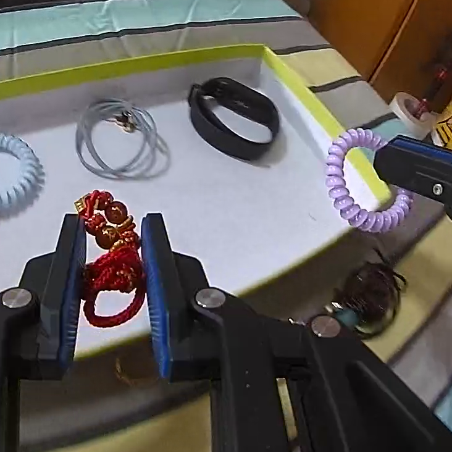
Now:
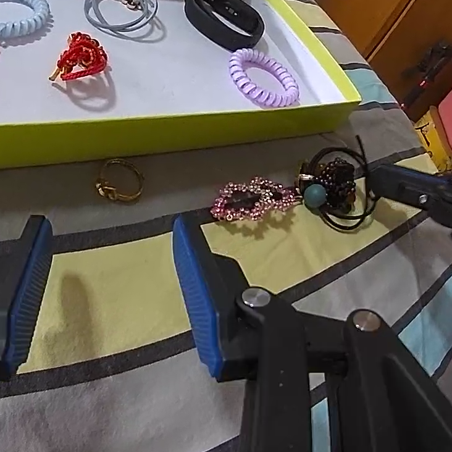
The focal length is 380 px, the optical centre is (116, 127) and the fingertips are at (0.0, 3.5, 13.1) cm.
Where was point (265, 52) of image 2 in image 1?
[285, 152]
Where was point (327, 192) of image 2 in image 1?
[360, 316]
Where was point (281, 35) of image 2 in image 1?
[299, 116]
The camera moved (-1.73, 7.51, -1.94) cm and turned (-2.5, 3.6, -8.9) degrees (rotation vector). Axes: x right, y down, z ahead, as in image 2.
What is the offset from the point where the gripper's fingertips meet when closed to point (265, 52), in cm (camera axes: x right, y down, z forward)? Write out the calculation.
Match in image 1: (285, 152)
Lens distortion: too large to triangulate
Depth ~ 27.6 cm
Right of the camera ~ 11.6 cm
Down from the camera ~ -5.8 cm
Offset = (right, down, depth) - fingertips = (11.6, -5.8, 27.6) - (0.0, 3.5, 13.1) = (11.6, -9.3, 14.5) cm
Is that point where the fingertips would close? no
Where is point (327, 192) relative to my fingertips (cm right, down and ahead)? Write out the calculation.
Match in image 1: (360, 316)
Lens distortion: too large to triangulate
Depth ~ 19.0 cm
Right of the camera ~ 12.0 cm
Down from the camera ~ 3.7 cm
Offset = (right, down, depth) - fingertips = (12.0, 3.7, 19.0) - (0.0, 3.5, 13.1) = (12.0, 0.2, 5.9) cm
Is that point where the fingertips would close? no
